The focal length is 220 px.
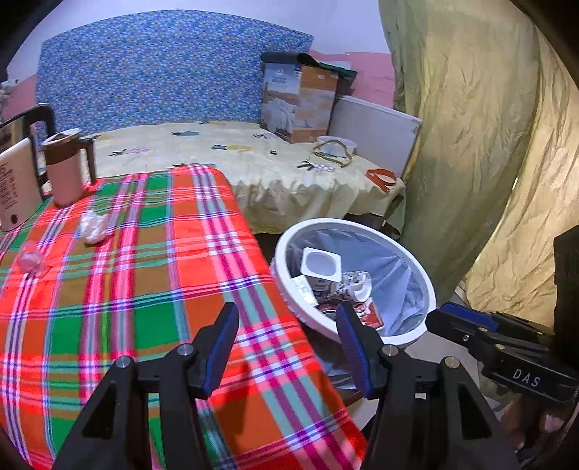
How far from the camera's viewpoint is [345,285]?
326 millimetres

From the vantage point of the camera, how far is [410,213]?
3.266ft

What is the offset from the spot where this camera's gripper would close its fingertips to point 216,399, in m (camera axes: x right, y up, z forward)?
(-0.053, -0.078, 0.005)

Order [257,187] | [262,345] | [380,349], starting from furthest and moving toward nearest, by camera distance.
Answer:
[257,187]
[262,345]
[380,349]

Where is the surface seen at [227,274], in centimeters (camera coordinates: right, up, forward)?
(-6.4, -2.6, 23.8)

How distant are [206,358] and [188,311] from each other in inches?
5.31

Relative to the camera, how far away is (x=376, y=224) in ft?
3.537

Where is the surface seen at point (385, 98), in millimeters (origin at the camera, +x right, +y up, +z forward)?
(567, 868, 976)

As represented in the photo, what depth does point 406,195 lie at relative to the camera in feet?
3.369

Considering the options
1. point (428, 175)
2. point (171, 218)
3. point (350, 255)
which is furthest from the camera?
point (428, 175)

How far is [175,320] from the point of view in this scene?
18.0 cm

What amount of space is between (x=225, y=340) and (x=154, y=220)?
26.6 centimetres

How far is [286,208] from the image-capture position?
2.359 ft

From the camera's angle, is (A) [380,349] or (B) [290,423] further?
(B) [290,423]

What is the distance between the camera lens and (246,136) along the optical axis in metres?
1.150

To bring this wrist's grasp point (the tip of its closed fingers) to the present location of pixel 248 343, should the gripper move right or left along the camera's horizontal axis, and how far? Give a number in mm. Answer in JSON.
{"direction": "left", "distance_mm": 33}

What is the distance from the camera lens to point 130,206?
11.58 inches

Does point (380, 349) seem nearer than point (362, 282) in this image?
Yes

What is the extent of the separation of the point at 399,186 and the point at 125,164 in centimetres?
116.8

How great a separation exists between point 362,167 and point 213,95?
103.9 cm

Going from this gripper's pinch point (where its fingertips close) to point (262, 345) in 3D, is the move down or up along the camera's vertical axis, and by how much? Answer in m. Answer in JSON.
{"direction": "down", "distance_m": 0.049}

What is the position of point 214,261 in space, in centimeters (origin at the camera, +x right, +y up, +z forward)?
(-8.4, -1.3, 24.9)

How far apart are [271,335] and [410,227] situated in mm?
1031

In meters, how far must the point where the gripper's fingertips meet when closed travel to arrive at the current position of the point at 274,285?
0.113

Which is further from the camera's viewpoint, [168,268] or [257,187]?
[257,187]

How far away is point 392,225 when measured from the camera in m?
1.040

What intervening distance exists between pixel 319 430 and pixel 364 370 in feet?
0.375
